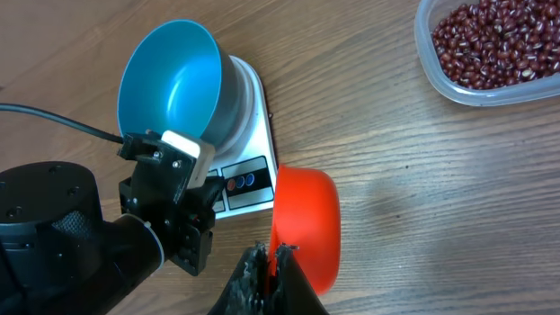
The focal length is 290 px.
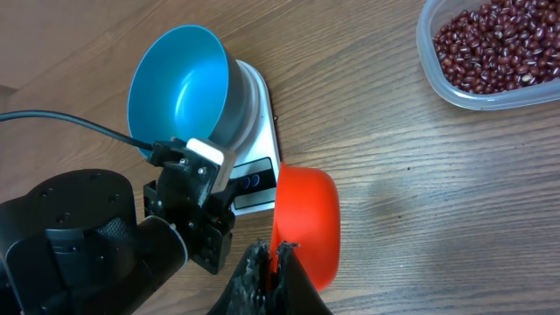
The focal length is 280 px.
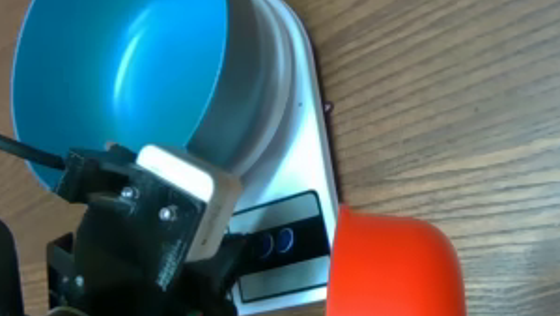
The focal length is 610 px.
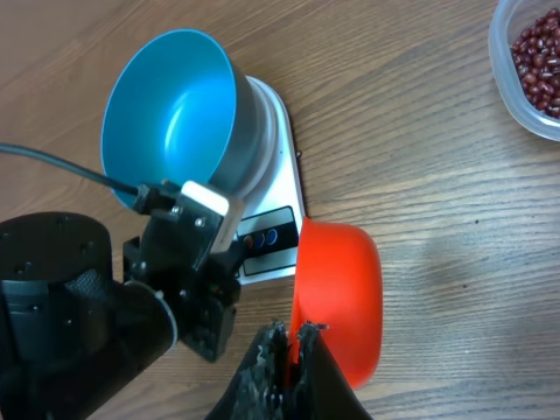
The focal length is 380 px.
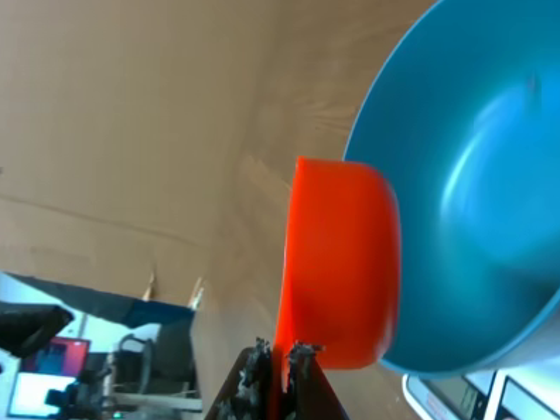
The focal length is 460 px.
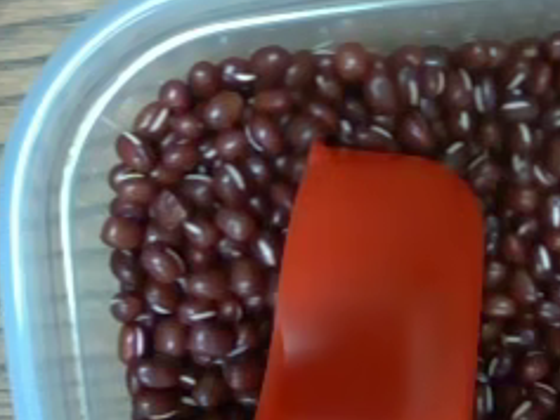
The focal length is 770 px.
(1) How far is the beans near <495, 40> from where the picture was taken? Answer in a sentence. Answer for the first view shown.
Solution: It's 238 millimeters away.
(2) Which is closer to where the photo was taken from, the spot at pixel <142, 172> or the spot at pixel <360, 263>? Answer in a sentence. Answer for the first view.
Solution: The nearer one is the spot at pixel <142, 172>.
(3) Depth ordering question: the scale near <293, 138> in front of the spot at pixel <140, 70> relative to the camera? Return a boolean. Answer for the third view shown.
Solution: True
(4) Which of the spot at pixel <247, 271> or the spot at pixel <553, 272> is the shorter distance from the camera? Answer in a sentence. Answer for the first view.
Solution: That would be the spot at pixel <247, 271>.
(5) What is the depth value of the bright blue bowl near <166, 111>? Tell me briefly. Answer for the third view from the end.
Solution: Maybe 410 millimeters.
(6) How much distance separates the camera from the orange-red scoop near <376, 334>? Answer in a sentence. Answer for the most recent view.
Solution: It's roughly 119 millimeters from the lens.
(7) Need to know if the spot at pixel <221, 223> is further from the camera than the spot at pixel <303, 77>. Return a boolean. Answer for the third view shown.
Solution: False
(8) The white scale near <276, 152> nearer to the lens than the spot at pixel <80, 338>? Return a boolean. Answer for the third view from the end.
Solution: False
